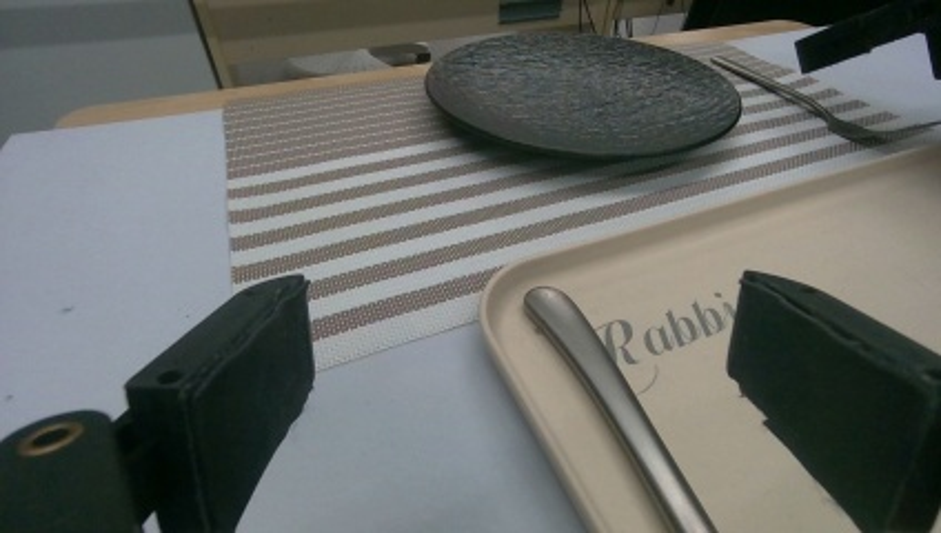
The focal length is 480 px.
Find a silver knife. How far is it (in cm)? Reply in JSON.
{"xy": [611, 389], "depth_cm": 16.1}
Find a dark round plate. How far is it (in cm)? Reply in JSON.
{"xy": [582, 89], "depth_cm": 35.0}
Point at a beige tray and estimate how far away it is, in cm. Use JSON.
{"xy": [844, 223], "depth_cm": 24.3}
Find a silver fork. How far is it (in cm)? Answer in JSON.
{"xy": [815, 105], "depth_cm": 35.2}
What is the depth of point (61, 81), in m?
1.072
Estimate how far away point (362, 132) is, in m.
0.316
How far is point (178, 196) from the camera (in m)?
0.257
